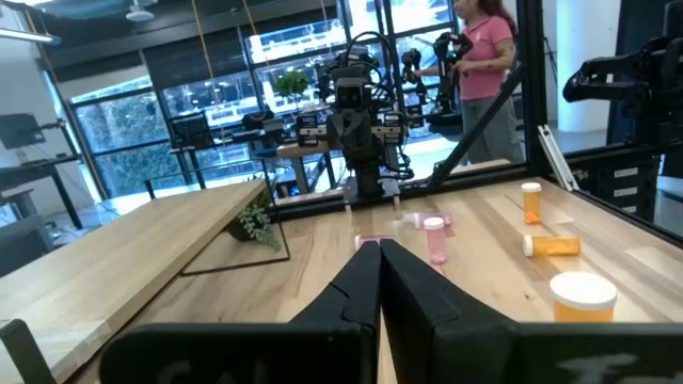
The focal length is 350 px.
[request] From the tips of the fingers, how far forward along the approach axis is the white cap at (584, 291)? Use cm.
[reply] 13.4
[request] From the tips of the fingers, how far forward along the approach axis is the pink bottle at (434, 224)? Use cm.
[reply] 32.8
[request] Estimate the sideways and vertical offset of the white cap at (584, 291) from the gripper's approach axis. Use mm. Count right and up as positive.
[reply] +180, -110
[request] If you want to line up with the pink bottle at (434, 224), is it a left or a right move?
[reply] right
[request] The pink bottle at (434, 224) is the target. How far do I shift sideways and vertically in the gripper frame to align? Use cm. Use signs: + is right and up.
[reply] +10.9, -14.0
